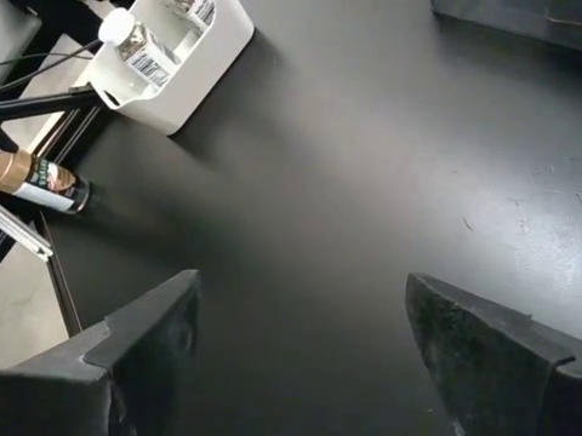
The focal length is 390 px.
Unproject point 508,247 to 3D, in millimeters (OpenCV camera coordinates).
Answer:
(144, 20, 269)

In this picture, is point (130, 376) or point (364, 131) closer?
point (130, 376)

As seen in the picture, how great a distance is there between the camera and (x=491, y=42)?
0.33 m

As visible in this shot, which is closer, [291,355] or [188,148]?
[291,355]

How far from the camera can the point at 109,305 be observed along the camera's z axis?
0.46 meters

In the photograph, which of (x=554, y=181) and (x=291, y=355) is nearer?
(x=554, y=181)

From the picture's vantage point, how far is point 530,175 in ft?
0.91

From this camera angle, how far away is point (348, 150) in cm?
36.0

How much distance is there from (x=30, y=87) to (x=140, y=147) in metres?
0.49

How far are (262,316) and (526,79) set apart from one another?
0.28 m

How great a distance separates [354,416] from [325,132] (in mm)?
244

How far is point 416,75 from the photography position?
0.35 metres

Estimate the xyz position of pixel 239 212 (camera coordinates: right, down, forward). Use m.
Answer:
(-0.053, -0.006, 0.400)

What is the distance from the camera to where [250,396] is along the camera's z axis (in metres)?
0.33

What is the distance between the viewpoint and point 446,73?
33.6cm

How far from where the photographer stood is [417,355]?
274 mm

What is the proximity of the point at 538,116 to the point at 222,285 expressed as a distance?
294mm

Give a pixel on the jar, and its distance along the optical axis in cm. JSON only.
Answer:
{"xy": [40, 179], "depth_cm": 49.7}
